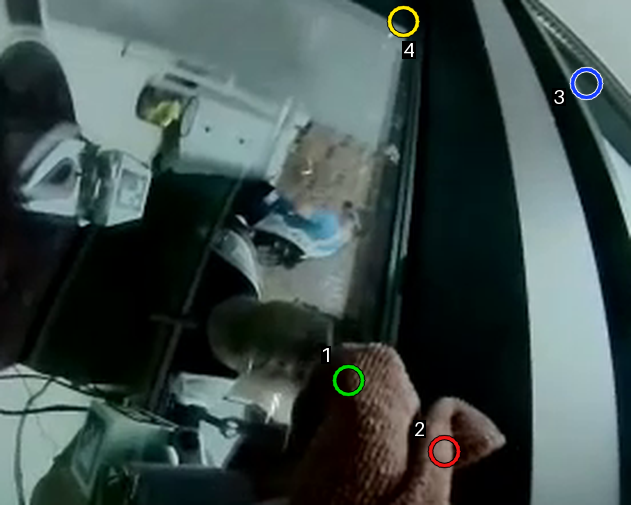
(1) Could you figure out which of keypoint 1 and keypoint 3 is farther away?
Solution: Keypoint 3.
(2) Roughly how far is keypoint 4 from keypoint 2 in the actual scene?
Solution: Around 66.7 centimetres.
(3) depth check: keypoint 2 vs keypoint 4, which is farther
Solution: Keypoint 4.
